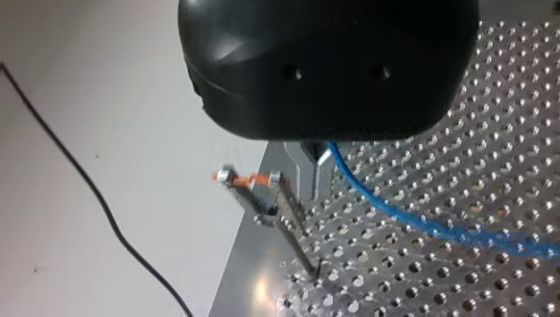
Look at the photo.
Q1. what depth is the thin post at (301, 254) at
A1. Roughly 29.2 cm.

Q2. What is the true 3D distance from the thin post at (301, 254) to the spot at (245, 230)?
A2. Roughly 8.2 cm.

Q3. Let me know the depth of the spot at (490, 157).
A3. Roughly 34.1 cm.

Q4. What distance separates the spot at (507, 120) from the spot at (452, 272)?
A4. Roughly 14.9 cm.

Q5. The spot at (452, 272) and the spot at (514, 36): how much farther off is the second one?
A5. Roughly 9.4 cm.

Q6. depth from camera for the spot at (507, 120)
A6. Roughly 35.5 cm.

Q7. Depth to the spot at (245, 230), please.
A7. Roughly 35.8 cm.

